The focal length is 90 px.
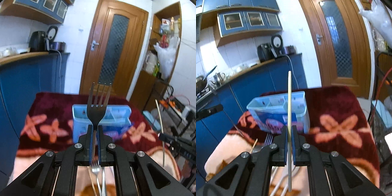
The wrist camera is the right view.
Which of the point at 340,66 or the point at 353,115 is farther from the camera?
the point at 340,66

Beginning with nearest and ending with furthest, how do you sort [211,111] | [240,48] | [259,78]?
[211,111] → [259,78] → [240,48]

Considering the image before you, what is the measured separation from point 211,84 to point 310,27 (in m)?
1.585

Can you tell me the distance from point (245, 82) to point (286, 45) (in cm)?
115.0

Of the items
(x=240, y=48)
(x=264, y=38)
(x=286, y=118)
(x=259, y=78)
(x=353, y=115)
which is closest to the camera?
(x=286, y=118)

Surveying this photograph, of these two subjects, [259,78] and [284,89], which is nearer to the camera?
[259,78]

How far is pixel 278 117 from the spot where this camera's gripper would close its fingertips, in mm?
109

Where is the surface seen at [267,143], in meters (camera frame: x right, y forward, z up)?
(-0.081, 0.255, -0.143)

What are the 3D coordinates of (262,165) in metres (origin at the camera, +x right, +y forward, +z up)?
(-0.022, 0.052, -0.049)

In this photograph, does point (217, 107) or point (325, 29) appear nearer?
point (217, 107)

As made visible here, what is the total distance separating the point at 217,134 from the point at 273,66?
0.941 meters

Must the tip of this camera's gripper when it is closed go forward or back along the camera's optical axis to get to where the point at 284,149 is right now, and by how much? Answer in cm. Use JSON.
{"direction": "back", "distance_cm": 5.2}

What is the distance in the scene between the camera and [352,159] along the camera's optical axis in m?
0.150

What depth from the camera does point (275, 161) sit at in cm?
6.2

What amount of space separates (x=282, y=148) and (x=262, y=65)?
38.31 inches

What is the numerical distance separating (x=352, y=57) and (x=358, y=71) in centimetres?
23.3

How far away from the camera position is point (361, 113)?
0.874ft

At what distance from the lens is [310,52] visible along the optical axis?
1379 mm

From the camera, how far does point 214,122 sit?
534 millimetres

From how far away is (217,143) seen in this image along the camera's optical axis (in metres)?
0.537

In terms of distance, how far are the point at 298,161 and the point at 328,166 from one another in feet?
0.087

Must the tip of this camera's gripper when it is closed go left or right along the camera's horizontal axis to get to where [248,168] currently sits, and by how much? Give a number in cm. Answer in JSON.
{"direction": "left", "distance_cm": 2.9}

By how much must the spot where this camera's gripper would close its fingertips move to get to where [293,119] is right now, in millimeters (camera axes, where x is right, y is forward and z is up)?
(4, 102, -7)

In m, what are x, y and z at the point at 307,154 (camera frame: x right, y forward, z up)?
(0.013, 0.069, -0.049)

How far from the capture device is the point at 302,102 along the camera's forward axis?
280 millimetres

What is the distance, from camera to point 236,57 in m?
1.065

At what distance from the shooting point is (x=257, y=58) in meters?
1.359
